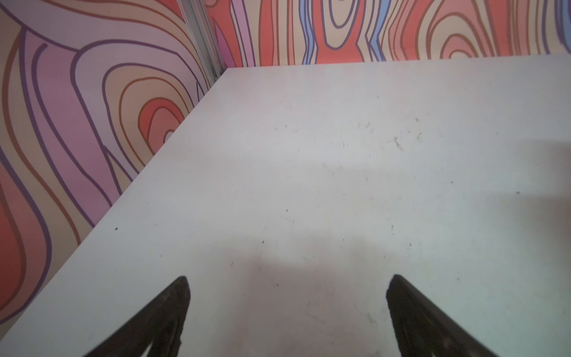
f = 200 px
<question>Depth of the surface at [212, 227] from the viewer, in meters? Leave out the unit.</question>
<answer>0.193</answer>
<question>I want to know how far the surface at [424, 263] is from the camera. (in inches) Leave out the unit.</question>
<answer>5.9</answer>
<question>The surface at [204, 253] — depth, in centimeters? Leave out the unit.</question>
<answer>17.7</answer>
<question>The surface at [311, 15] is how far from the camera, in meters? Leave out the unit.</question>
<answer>0.367</answer>
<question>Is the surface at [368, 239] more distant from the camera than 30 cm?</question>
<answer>No.</answer>
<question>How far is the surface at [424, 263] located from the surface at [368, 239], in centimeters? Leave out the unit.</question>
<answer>4.1</answer>
